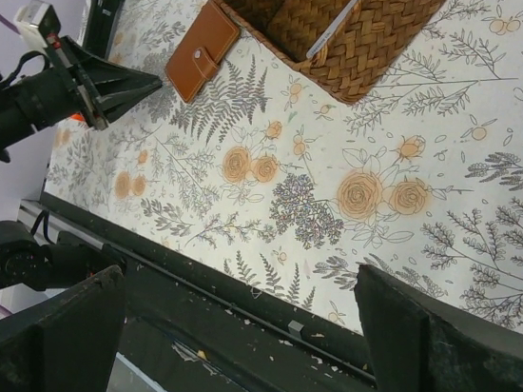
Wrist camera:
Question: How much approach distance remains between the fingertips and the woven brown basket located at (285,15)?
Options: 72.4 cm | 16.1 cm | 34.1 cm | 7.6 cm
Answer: 34.1 cm

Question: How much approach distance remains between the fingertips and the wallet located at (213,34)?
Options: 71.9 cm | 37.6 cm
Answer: 37.6 cm

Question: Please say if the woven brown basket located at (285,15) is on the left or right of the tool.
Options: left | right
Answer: right

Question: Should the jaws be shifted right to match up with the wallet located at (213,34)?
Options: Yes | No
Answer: No

